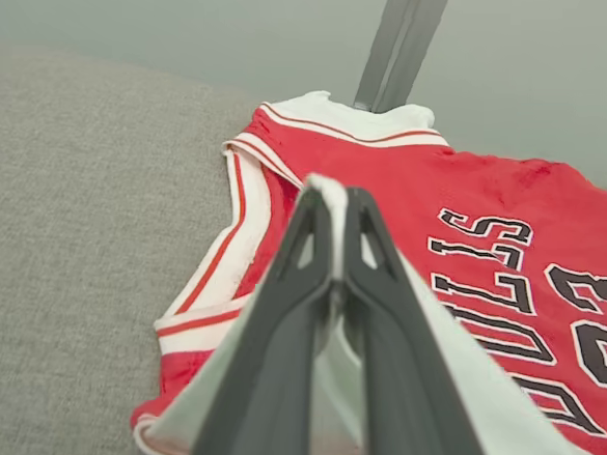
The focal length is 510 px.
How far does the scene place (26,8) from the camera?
25.93 inches

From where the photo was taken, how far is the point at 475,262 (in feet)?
0.991

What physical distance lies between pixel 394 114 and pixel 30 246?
0.980ft

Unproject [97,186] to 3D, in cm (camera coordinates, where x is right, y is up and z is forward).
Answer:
(-11.5, 2.3, 28.3)

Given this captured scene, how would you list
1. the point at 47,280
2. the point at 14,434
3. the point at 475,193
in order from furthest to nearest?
the point at 475,193 > the point at 47,280 > the point at 14,434

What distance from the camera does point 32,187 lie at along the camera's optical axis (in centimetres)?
27.3

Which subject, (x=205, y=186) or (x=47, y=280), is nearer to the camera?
(x=47, y=280)

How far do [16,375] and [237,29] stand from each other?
58.8 centimetres

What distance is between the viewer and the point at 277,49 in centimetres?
70.3

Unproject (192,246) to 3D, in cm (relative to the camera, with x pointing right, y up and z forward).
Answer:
(-5.8, -0.9, 26.6)

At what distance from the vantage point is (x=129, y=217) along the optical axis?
0.891 ft

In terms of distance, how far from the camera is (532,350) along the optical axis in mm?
264

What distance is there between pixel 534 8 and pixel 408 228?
0.525 meters

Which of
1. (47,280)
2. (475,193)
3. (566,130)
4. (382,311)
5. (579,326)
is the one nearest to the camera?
(382,311)

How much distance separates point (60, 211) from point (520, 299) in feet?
0.838

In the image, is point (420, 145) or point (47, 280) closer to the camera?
point (47, 280)

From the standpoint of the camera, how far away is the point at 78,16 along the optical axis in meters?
0.667

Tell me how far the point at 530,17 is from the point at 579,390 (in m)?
0.587

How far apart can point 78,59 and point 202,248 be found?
0.788 feet

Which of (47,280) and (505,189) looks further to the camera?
(505,189)

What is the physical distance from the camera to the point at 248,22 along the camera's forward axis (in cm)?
67.8

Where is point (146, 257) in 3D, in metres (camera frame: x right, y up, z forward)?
(-0.077, -0.014, 0.254)

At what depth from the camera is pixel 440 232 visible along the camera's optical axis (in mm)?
320
